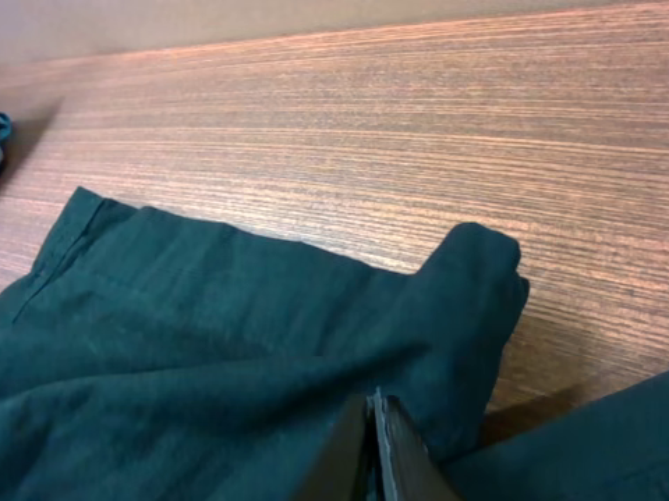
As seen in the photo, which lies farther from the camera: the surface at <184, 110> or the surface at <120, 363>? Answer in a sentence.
Out of the surface at <184, 110> and the surface at <120, 363>, the one further from the camera is the surface at <184, 110>.
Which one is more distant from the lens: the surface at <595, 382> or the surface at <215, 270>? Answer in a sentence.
Between the surface at <215, 270> and the surface at <595, 382>, the one that lies farther from the camera is the surface at <215, 270>.
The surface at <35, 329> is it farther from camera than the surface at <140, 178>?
no
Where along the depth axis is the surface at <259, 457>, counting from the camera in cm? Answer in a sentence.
From the viewpoint of this photo, the surface at <259, 457> is 15.3 cm away.
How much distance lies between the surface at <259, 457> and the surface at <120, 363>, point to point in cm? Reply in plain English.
Straight-line distance, the surface at <259, 457> to the surface at <120, 363>: 8.3 cm.
